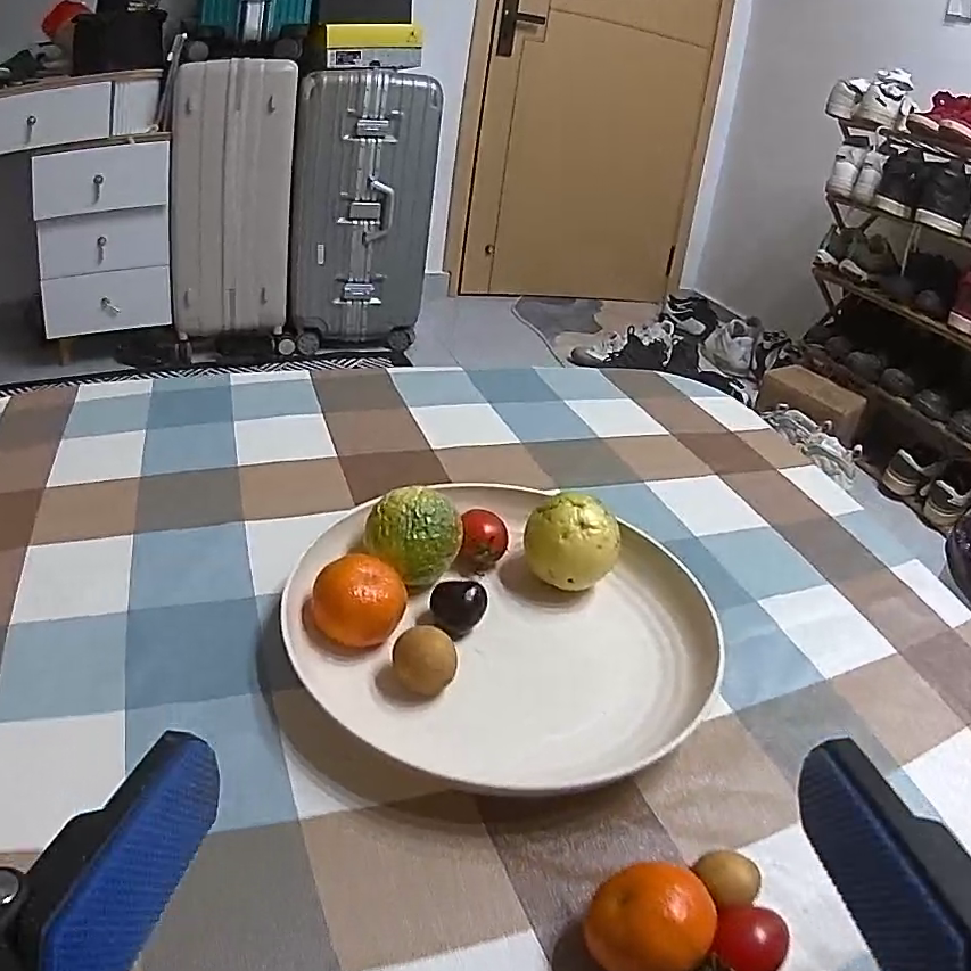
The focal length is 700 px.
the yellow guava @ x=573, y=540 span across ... 2 in
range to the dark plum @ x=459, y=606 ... 12 in
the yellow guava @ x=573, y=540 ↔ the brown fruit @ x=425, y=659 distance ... 4 in
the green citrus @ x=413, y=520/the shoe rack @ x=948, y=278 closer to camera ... the green citrus
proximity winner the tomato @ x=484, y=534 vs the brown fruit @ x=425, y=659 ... the brown fruit
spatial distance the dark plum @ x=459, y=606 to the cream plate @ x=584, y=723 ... 3 in
